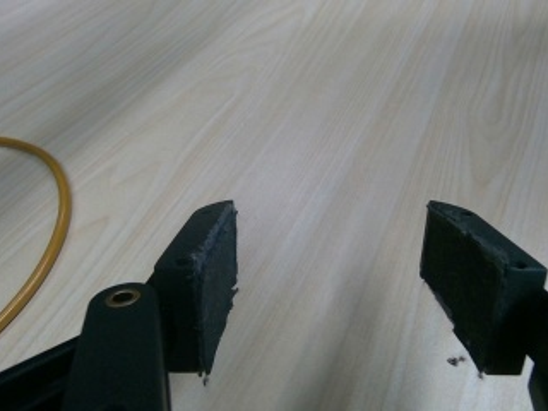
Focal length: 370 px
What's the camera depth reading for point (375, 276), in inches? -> 6.4 inches
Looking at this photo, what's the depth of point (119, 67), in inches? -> 11.1 inches
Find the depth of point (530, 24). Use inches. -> 10.9 inches
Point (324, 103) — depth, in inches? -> 9.4 inches
